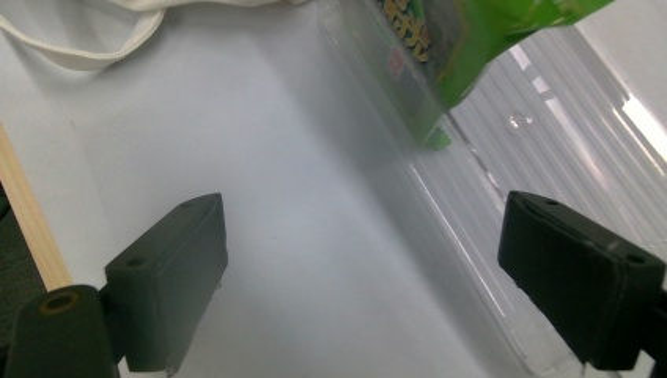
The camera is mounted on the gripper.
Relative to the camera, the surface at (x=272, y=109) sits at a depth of 21.2 cm.
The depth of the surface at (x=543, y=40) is 22.3 cm.
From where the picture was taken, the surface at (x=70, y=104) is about 21.2 cm away.
